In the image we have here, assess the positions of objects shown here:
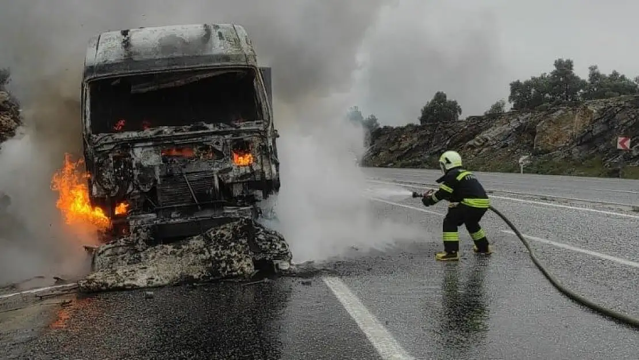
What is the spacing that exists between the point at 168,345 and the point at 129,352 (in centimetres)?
25

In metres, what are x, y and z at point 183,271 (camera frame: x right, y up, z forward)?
(-1.34, -0.90, 5.92)

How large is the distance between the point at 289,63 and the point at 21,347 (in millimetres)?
8570

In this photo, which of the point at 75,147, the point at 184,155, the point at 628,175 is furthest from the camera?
the point at 628,175

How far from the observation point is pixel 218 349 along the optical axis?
3855 mm

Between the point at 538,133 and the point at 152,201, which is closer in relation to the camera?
the point at 152,201

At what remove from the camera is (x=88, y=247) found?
721 cm

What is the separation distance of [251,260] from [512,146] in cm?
3297

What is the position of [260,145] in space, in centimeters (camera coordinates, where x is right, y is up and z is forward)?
(-70, 41, 708)

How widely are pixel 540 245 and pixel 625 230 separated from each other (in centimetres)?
195

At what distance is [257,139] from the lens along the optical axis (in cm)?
709

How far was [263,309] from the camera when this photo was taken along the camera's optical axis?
487 cm

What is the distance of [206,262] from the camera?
19.7 feet

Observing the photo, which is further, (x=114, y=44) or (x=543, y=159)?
(x=543, y=159)

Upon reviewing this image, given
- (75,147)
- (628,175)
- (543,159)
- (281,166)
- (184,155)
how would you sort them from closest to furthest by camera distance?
(184,155) → (75,147) → (281,166) → (628,175) → (543,159)

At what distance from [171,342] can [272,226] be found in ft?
12.3

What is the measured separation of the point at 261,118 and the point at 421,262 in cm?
261

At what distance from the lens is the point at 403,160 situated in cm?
4638

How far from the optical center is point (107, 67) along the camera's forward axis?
726cm

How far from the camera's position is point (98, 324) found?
4562 millimetres

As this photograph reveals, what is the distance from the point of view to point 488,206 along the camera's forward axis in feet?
23.6

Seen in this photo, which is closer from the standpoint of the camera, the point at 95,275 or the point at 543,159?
the point at 95,275

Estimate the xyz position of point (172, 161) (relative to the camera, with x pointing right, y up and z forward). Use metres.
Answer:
(-1.66, 0.21, 6.80)
